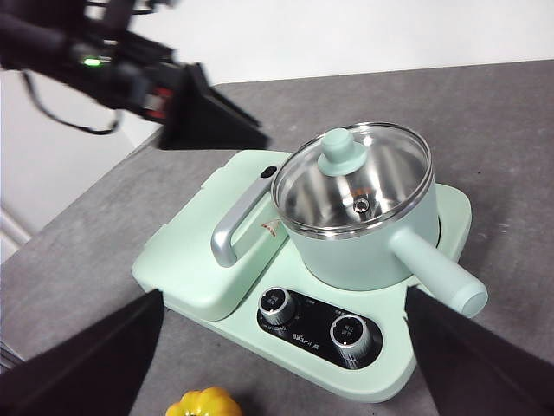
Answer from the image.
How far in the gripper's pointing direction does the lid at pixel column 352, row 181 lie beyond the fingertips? 10.0 in.
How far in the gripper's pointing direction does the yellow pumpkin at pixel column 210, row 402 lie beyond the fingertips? 6.6 in.
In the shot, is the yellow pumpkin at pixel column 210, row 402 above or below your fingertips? Below.
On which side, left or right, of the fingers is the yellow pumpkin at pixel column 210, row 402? Left.
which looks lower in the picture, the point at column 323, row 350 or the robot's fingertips The point at column 323, row 350.
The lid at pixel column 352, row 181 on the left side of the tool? Nope.
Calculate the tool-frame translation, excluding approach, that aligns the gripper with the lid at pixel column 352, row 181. 2.6 in to the right / 1.6 in down.
